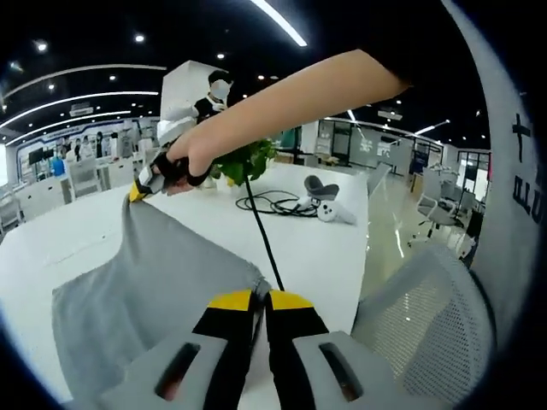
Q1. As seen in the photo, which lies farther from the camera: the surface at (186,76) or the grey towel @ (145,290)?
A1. the surface at (186,76)

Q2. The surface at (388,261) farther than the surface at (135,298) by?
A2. 1.431m

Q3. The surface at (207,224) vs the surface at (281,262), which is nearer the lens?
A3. the surface at (281,262)

